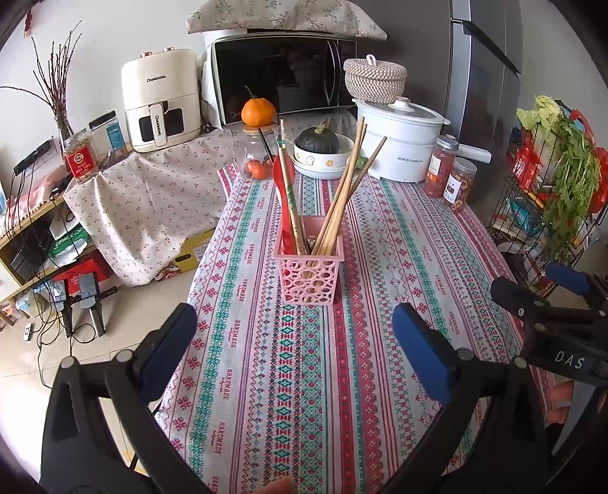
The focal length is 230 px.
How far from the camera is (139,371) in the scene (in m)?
0.056

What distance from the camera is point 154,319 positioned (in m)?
0.624

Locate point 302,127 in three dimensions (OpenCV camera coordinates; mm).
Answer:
(29, -367, 707)

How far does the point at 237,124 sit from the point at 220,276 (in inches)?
18.82

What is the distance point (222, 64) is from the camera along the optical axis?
0.443m

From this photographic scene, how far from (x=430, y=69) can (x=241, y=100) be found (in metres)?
0.609

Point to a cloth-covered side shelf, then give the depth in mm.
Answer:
(144, 198), 592 mm

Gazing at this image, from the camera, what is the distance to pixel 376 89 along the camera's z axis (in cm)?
45.8

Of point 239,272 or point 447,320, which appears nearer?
point 447,320

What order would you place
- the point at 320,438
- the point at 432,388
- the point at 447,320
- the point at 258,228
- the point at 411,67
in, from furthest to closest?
the point at 411,67 → the point at 258,228 → the point at 447,320 → the point at 320,438 → the point at 432,388

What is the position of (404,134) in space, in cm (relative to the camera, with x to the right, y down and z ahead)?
(24.1, -22.8, 43.2)

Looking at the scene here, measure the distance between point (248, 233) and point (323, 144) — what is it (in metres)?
0.265

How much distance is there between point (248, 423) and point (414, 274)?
318mm

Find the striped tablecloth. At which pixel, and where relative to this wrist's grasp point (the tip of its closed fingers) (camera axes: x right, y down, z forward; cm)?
(304, 380), offset (1.3, 12.9, 10.5)

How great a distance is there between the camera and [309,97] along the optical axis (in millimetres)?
622

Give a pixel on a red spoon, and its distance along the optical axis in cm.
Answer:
(283,190), 26.9 cm

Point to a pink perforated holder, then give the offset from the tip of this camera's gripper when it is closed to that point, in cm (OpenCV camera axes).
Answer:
(310, 276), offset (2.0, 0.8, 14.2)

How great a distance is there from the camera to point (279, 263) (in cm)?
25.9

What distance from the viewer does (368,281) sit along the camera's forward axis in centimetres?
33.6

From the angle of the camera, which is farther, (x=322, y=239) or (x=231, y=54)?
(x=231, y=54)

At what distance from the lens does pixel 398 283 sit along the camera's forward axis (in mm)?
329
